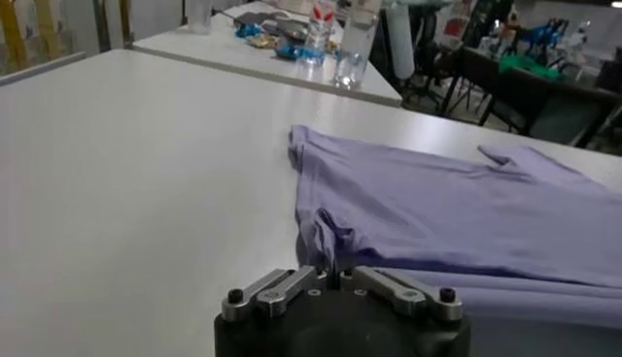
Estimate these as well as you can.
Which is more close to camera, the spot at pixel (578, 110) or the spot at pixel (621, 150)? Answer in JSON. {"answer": "spot at pixel (578, 110)"}
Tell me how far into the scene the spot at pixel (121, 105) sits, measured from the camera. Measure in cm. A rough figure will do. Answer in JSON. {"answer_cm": 40}
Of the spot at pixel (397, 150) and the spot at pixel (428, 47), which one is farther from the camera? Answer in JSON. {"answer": "spot at pixel (428, 47)"}
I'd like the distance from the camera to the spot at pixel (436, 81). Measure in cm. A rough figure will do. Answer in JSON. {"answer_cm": 391}
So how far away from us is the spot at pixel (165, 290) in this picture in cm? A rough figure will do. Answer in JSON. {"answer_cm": 20}
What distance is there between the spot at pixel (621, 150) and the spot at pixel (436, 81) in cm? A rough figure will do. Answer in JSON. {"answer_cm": 219}
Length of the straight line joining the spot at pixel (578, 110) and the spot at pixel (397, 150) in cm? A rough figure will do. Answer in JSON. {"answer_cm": 255}
